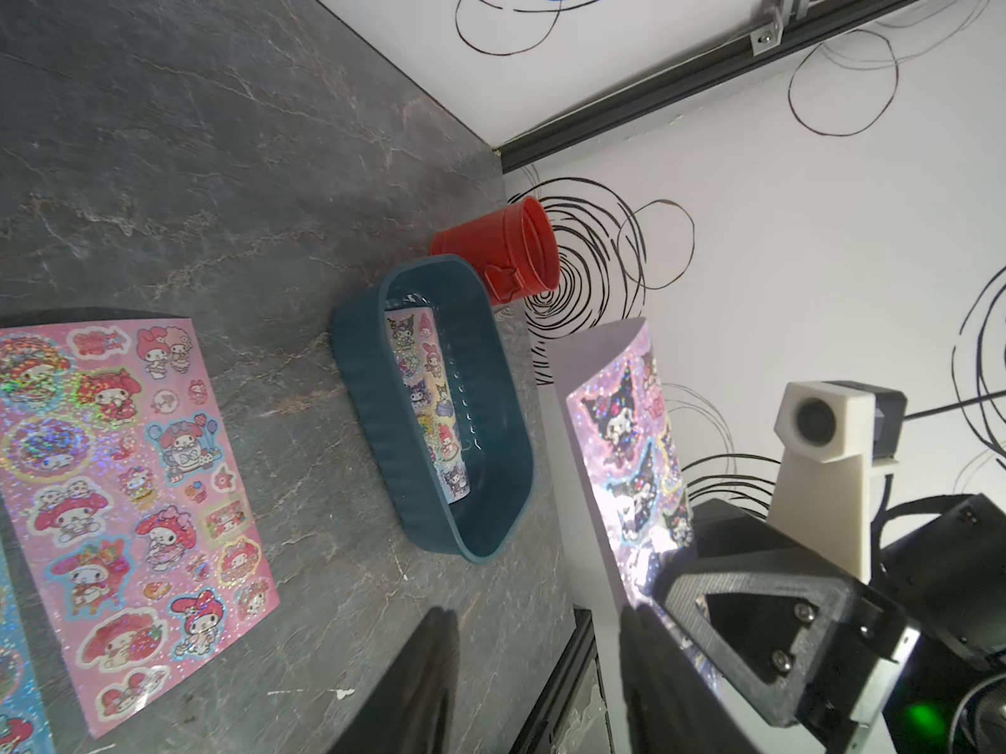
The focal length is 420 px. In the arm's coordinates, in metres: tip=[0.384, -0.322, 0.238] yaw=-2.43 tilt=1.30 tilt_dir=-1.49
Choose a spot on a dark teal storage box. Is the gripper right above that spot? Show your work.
Dark teal storage box: pixel (502, 487)
Spot straight below the gripper: (66, 608)
Offset right in the picture: about 0.303 m
Offset up in the picture: about 0.099 m
Picture right, in the arm's axes = (cos(yaw), sin(yaw)) = (cos(-2.43), sin(-2.43)) = (-0.757, -0.653)
Picture up, in the arm's axes = (-sin(yaw), cos(yaw)) = (0.653, -0.757)
Move = offset right * picture right + offset up * picture up = 0.303 * (-0.757, -0.653) + 0.099 * (0.653, -0.757) = (-0.165, -0.273) m
New position = tip + move = (0.384, -0.322) + (-0.165, -0.273) = (0.219, -0.595) m
Distance to move = sqrt((-0.165)^2 + (-0.273)^2) = 0.319 m
Lined up (within 0.02 m)? 0.319 >= 0.02, so no
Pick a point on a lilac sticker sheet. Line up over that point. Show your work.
Lilac sticker sheet: pixel (413, 322)
Spot straight below the gripper: (66, 608)
Offset right in the picture: about 0.153 m
Offset up in the picture: about 0.213 m
Picture right, in the arm's axes = (cos(yaw), sin(yaw)) = (cos(-2.43), sin(-2.43)) = (-0.757, -0.653)
Picture up, in the arm's axes = (-sin(yaw), cos(yaw)) = (0.653, -0.757)
Move = offset right * picture right + offset up * picture up = 0.153 * (-0.757, -0.653) + 0.213 * (0.653, -0.757) = (0.023, -0.261) m
New position = tip + move = (0.384, -0.322) + (0.023, -0.261) = (0.407, -0.583) m
Distance to move = sqrt(0.023^2 + (-0.261)^2) = 0.262 m
Lined up to begin with (within 0.02 m)? 0.262 >= 0.02, so no
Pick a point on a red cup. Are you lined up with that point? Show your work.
Red cup: pixel (506, 243)
Spot straight below the gripper: (66, 608)
Offset right in the picture: about 0.189 m
Offset up in the picture: about 0.299 m
Picture right, in the arm's axes = (cos(yaw), sin(yaw)) = (cos(-2.43), sin(-2.43)) = (-0.757, -0.653)
Picture up, in the arm's axes = (-sin(yaw), cos(yaw)) = (0.653, -0.757)
Move = offset right * picture right + offset up * picture up = 0.189 * (-0.757, -0.653) + 0.299 * (0.653, -0.757) = (0.052, -0.350) m
New position = tip + move = (0.384, -0.322) + (0.052, -0.350) = (0.436, -0.672) m
Distance to move = sqrt(0.052^2 + (-0.350)^2) = 0.354 m
Lined up (within 0.02 m)? 0.354 >= 0.02, so no
